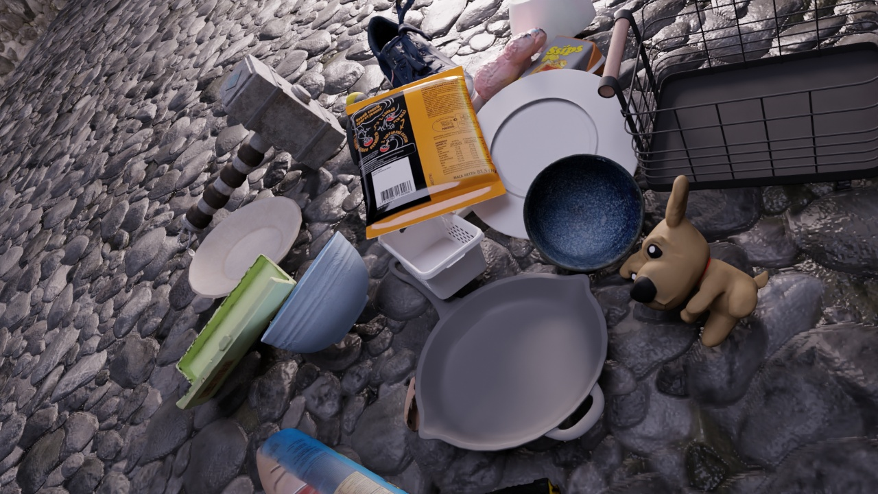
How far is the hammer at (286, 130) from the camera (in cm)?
96.4
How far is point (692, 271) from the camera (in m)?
0.481
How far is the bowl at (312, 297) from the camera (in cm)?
72.4
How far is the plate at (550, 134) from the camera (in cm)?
70.5
